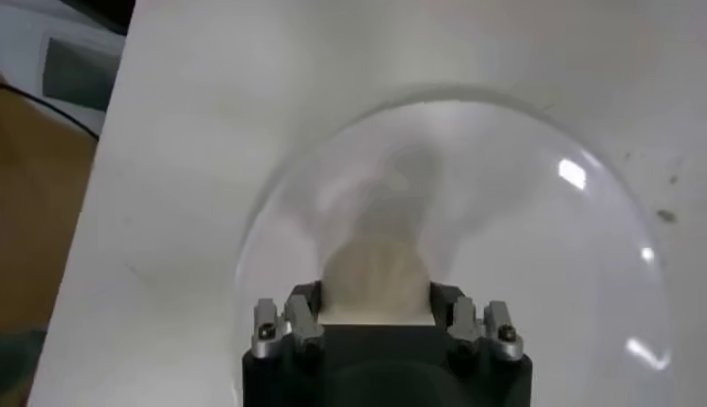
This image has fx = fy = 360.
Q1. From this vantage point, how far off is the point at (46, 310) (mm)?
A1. 947

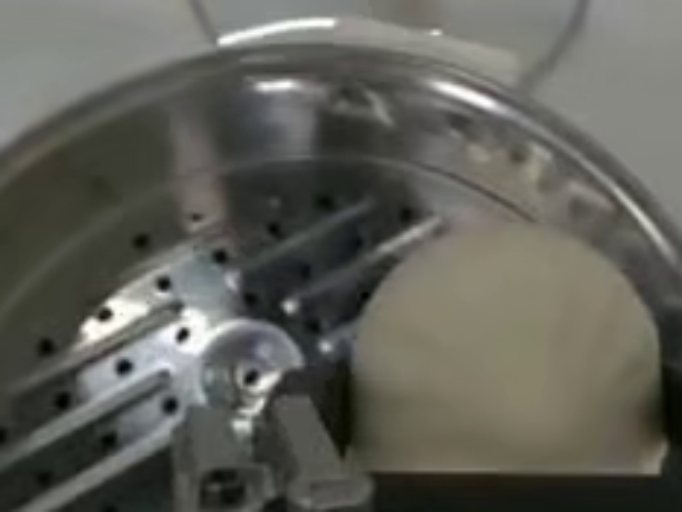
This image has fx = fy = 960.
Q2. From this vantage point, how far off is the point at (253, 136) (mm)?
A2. 405

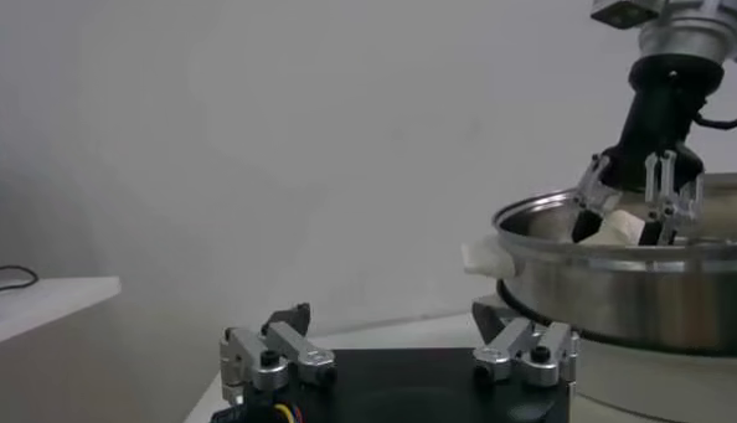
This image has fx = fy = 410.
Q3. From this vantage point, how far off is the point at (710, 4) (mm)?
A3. 313

